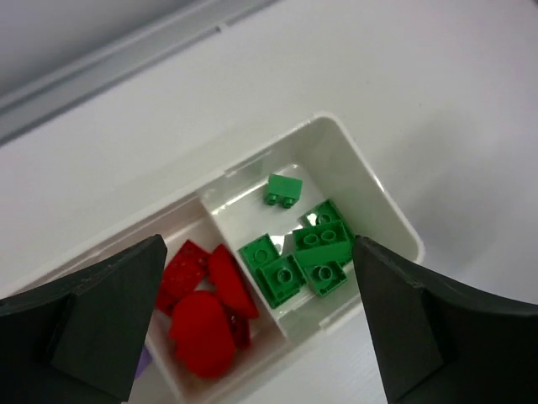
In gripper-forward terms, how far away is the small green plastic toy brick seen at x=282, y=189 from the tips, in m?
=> 0.127 metres more.
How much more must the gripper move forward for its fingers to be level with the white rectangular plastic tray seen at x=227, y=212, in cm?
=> Approximately 12.2 centimetres.
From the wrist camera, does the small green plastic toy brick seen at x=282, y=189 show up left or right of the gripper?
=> Right, I think.
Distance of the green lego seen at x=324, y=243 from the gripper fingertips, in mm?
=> That's about 171 millimetres.
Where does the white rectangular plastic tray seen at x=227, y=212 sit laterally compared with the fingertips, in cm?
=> 3.7 centimetres to the left to line up with the white rectangular plastic tray seen at x=227, y=212.
